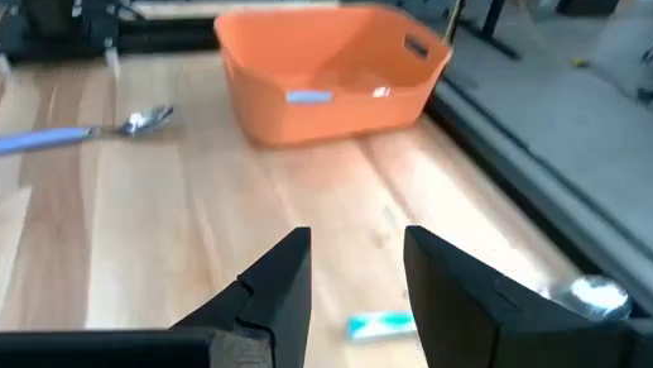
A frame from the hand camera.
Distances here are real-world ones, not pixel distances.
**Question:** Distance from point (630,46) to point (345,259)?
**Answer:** Approx. 409.5 cm.

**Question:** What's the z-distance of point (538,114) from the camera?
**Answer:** Approx. 229.1 cm.

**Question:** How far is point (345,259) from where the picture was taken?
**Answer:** Approx. 28.3 cm.

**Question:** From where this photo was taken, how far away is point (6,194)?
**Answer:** Approx. 29.3 cm.

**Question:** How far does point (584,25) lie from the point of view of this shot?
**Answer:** Approx. 360.4 cm.

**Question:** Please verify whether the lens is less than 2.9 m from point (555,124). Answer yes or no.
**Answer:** Yes.

